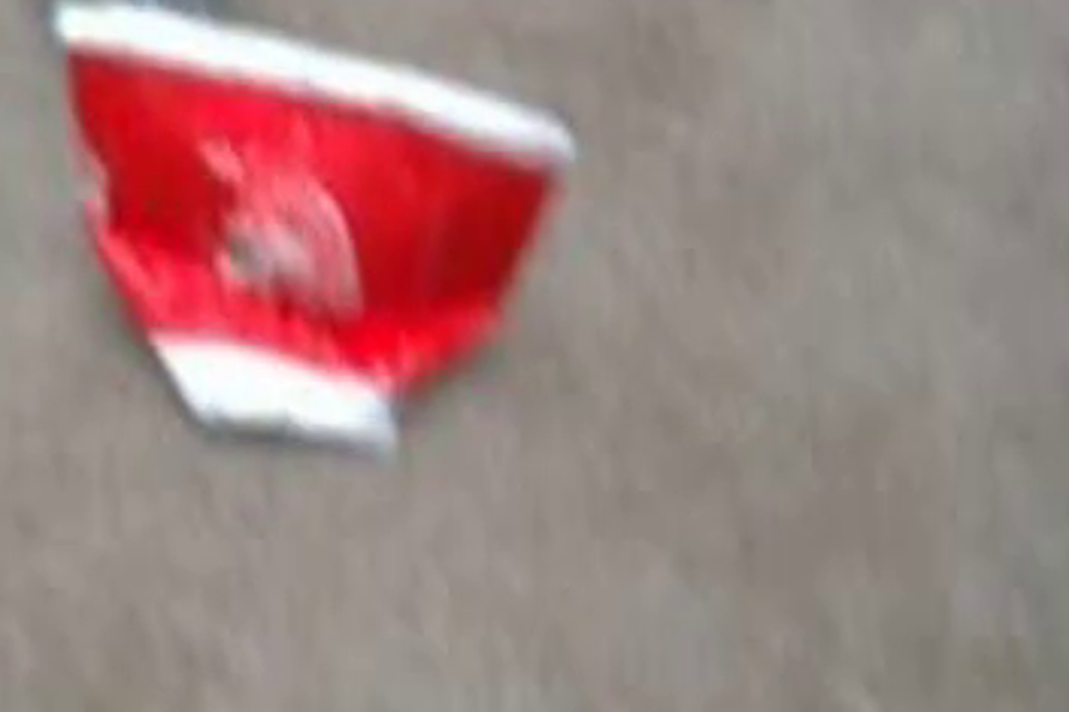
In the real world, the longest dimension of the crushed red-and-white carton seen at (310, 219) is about 13.7cm.
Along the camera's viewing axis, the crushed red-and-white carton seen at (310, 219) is 46.0cm out.
